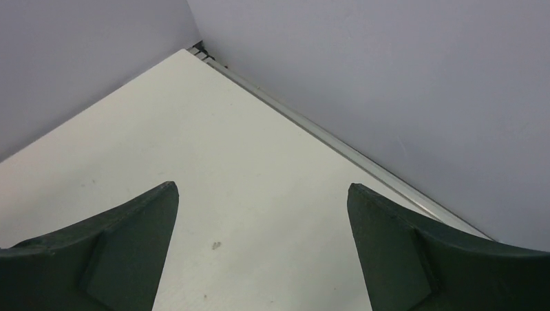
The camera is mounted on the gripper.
the spot at pixel (45, 91) depth estimate: 46.3 centimeters
measured distance the spot at pixel (317, 85) to the spot at pixel (45, 91): 43.0 centimeters
the spot at pixel (317, 85) distance to camera: 38.2 centimeters
